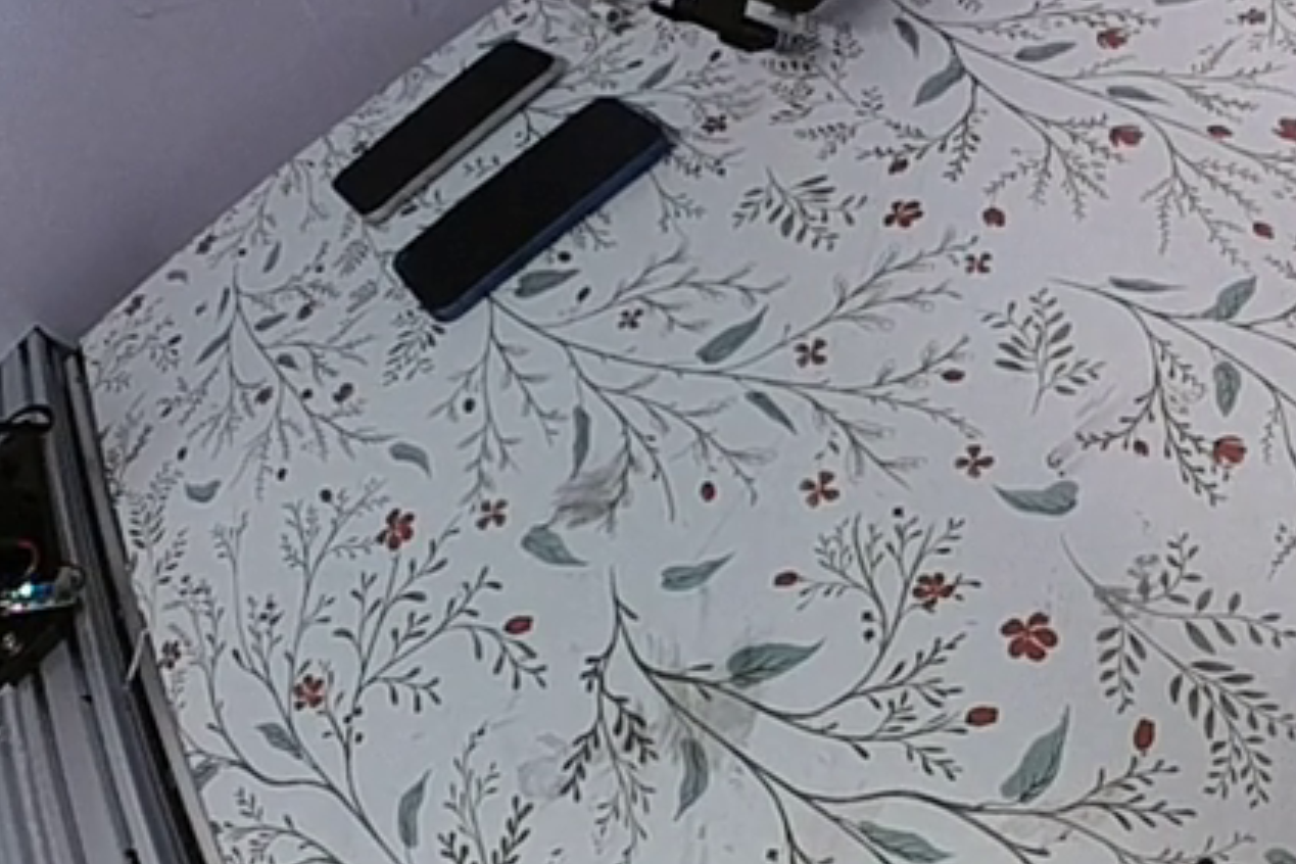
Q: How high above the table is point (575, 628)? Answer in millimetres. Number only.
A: 0
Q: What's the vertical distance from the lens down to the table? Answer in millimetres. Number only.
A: 301
